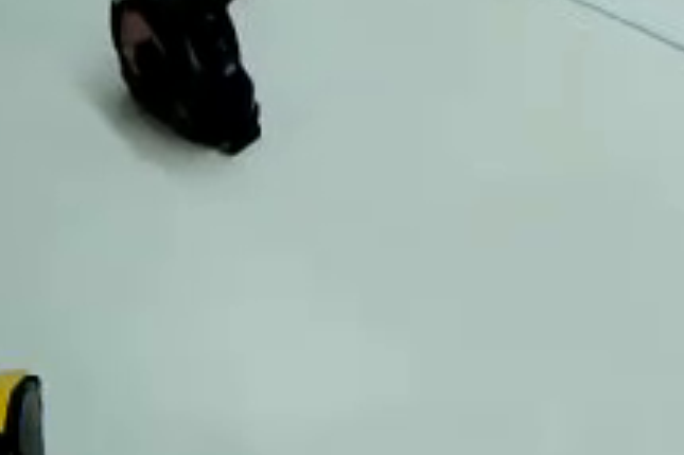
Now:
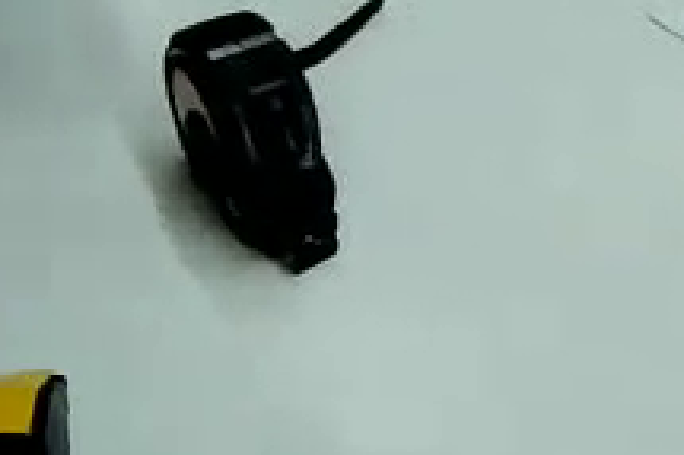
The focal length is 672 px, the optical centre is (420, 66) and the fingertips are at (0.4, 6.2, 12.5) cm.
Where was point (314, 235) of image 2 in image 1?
[244, 123]
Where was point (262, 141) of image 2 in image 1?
[202, 52]
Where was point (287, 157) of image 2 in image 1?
[219, 62]
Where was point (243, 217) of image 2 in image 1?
[189, 117]
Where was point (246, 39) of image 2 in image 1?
out of view
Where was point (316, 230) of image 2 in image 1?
[243, 119]
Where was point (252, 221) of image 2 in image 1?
[196, 119]
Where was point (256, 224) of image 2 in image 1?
[199, 121]
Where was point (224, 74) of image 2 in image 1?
[166, 6]
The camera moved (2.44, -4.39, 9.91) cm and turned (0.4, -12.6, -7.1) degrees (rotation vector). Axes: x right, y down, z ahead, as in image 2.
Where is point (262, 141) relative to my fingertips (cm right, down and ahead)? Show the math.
Match in image 1: (202, 52)
Lens distortion: small
Without the rotation = (202, 52) rotated by (-0.4, 12.6, 7.1) degrees = (359, 40)
Shift in y = 40 - 141 = -101 px
Pixels from centre = 40 - 66 = -26 px
Depth = (focal length * move down - pixels from centre * move ahead) / shift = (672 * (-4.39) - (-26) * 9.91) / (-101) = (-2950.08 - (-257.66)) / (-101) = -2692.42 / (-101) = 26.7 cm
Right of the camera = (x - centre x) * depth / focal length = (262 - 420) * 26.7 / 672 = -6.3 cm
Down from the camera = (y - centre y) * depth / focal length = (141 - 66) * 26.7 / 672 = 3.0 cm
Offset = (right, down, depth) - fingertips = (-6.3, 3.0, 26.7) - (0.4, 6.2, 12.5) = (-6.7, -3.2, 14.2) cm
Between the fingers? no
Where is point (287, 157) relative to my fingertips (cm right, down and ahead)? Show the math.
Match in image 1: (219, 62)
Lens distortion: small
Without the rotation = (219, 62) rotated by (-0.4, 12.6, 7.1) degrees = (374, 52)
Shift in y = 52 - 157 = -105 px
Pixels from centre = 52 - 66 = -14 px
Depth = (focal length * move down - pixels from centre * move ahead) / shift = (672 * (-4.39) - (-14) * 9.91) / (-105) = (-2950.08 - (-138.74)) / (-105) = -2811.34 / (-105) = 26.8 cm
Right of the camera = (x - centre x) * depth / focal length = (287 - 420) * 26.8 / 672 = -5.3 cm
Down from the camera = (y - centre y) * depth / focal length = (157 - 66) * 26.8 / 672 = 3.6 cm
Offset = (right, down, depth) - fingertips = (-5.3, 3.6, 26.8) - (0.4, 6.2, 12.5) = (-5.7, -2.6, 14.3) cm
Between the fingers? no
